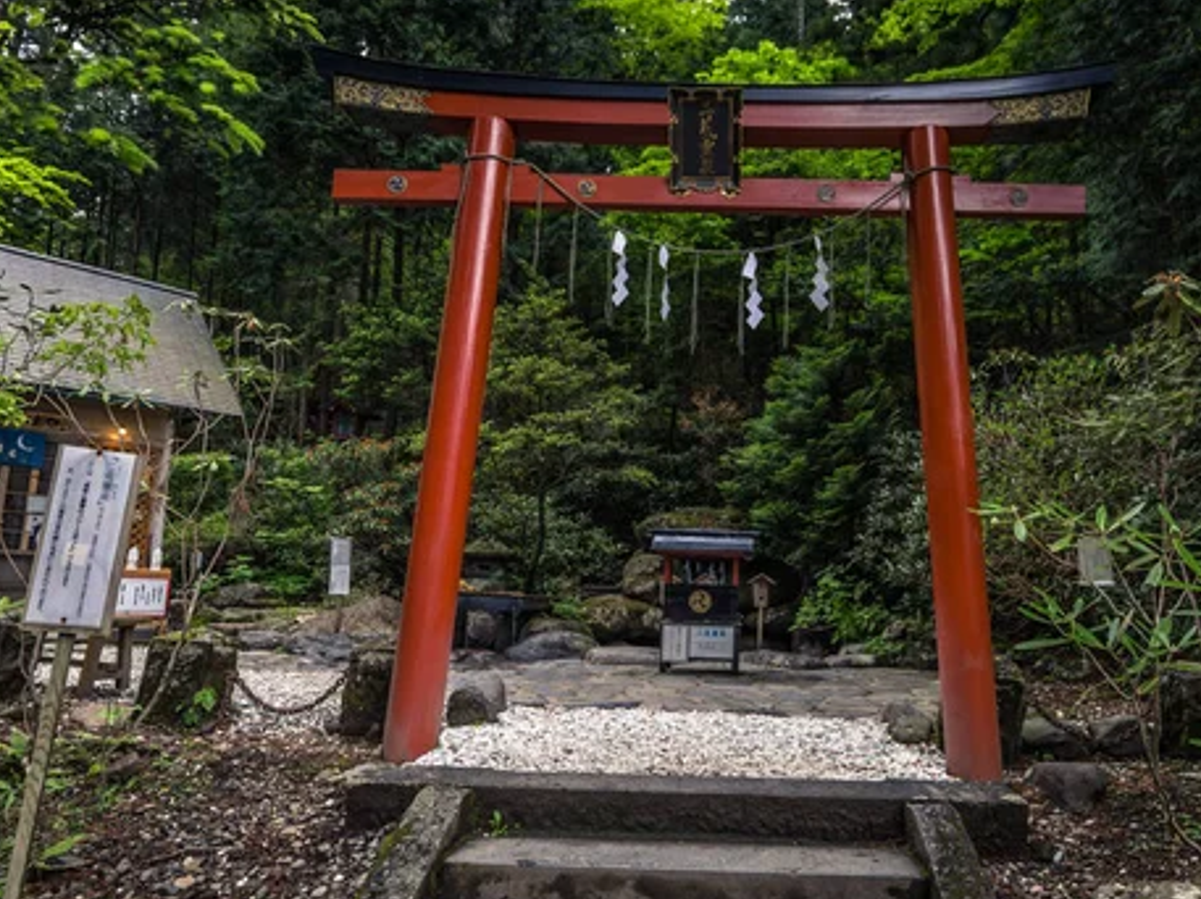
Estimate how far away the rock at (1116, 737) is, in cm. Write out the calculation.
Edges: (1091, 737), (1143, 737)
Actual size ≈ 29.8 cm
Size in the image = 1143 - 1091 = 52 px
Focal length ≈ 770 px
Distance from the camera = focal length × actual size / size in the image = 770 × 29.8 / 52 = 441.3 cm
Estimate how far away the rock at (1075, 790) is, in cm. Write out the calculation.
Edges: (1030, 780), (1112, 784)
Actual size ≈ 38.9 cm
Size in the image = √((1112 - 1030)² + (784 - 780)²) = 82 px
Distance from the camera = focal length × actual size / size in the image = 770 × 38.9 / 82 = 365.3 cm
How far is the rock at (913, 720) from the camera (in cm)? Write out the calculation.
Edges: (881, 719), (938, 719)
Actual size ≈ 34.5 cm
Size in the image = 938 - 881 = 57 px
Distance from the camera = focal length × actual size / size in the image = 770 × 34.5 / 57 = 466.1 cm
